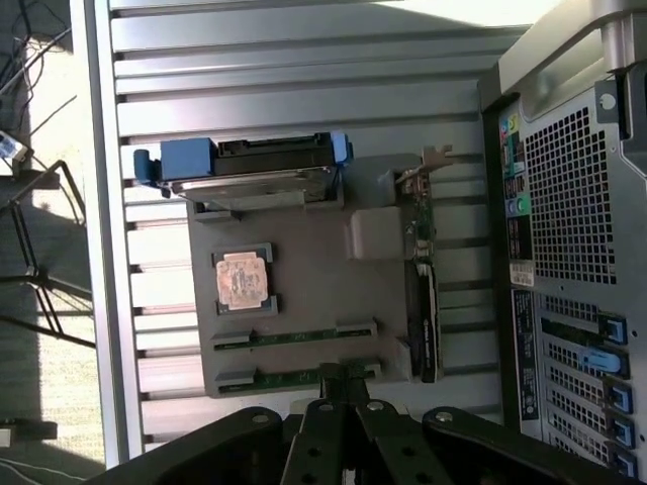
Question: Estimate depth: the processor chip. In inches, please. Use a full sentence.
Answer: The distance between the camera and the processor chip comes out to 13.7 inches.

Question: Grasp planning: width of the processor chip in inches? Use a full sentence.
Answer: The breadth of the processor chip is about 1.7 inches.

